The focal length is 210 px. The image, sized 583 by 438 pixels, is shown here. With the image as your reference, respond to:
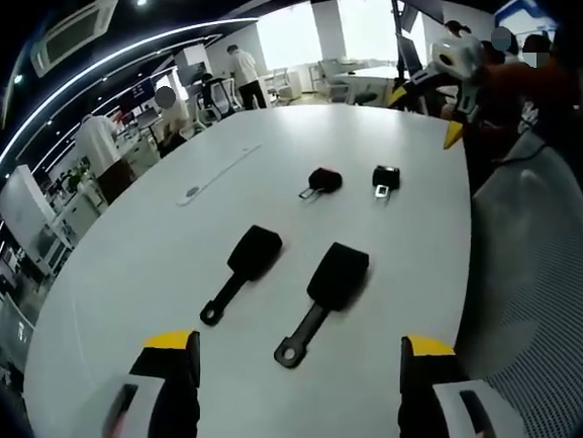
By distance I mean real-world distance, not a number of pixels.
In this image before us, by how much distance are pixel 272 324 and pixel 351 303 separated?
0.097 m

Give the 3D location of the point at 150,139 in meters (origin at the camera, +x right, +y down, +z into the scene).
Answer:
(-1.887, -1.097, 2.263)

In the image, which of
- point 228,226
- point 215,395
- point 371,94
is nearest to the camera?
point 215,395

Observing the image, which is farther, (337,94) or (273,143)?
(337,94)

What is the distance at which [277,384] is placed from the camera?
6.96 inches

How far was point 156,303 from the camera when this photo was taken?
283 mm

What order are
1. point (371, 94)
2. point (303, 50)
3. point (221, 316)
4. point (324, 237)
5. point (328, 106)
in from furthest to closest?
point (303, 50)
point (371, 94)
point (328, 106)
point (324, 237)
point (221, 316)

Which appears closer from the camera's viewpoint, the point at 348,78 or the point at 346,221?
the point at 346,221

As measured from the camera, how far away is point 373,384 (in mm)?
155

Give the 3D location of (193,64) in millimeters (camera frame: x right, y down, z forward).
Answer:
(-1990, -3160, 3156)

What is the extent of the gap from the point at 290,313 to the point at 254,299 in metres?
0.053

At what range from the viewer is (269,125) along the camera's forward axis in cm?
73.9

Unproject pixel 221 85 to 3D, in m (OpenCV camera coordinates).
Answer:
(-1.083, -2.075, 2.721)

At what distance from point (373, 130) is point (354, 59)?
3698mm

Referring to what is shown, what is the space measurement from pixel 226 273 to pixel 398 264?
24.2cm

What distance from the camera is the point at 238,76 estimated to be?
2967mm

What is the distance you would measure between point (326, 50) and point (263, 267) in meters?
4.496

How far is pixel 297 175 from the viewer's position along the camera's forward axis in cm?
44.5

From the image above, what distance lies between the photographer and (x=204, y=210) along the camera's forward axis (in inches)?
16.95

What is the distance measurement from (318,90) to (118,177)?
12.432ft

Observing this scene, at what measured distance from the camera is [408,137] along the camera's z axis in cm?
49.5

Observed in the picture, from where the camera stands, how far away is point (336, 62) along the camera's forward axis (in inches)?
93.94
